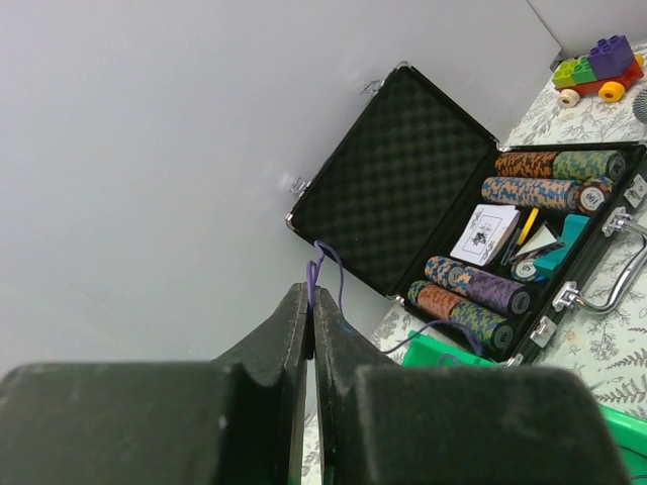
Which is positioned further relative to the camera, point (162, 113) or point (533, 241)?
point (162, 113)

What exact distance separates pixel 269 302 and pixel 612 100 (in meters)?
0.562

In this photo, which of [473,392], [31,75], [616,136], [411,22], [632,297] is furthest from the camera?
[411,22]

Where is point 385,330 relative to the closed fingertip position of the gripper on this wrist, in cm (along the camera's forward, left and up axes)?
(49.1, -11.5, -11.9)

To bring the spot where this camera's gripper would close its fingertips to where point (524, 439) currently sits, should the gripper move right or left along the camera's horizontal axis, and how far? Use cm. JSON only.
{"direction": "right", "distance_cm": 1.7}

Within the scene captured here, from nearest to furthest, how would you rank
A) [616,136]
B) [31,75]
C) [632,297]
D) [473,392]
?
[473,392], [632,297], [31,75], [616,136]

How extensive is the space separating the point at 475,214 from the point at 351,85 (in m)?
0.267

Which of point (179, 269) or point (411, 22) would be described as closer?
point (179, 269)

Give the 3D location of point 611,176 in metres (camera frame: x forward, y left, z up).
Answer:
(0.442, -0.334, 0.079)

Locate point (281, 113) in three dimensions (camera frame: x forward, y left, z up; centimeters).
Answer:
(56.8, 4.9, 19.0)

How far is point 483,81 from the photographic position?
66.3 cm

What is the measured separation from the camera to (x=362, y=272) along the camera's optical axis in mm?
598

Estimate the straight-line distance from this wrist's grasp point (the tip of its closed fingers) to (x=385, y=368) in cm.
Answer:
11.6

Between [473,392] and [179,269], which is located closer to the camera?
[473,392]

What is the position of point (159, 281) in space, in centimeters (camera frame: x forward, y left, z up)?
(55.3, 21.9, -4.9)

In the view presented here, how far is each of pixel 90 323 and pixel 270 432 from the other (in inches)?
22.59

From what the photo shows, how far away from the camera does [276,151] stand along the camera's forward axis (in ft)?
1.887

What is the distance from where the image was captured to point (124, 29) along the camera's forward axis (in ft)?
1.588

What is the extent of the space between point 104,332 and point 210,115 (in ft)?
1.087

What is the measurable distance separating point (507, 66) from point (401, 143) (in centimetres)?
26.6

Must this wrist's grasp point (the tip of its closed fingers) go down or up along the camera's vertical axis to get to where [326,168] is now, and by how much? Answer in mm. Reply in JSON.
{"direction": "up", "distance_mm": 129}

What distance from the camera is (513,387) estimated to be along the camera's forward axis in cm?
3.3

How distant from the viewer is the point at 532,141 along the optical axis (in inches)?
24.48

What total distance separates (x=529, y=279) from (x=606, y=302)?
0.082 metres

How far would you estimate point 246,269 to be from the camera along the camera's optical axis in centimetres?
59.1

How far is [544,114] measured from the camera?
63.7cm

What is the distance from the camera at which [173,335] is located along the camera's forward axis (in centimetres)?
57.3
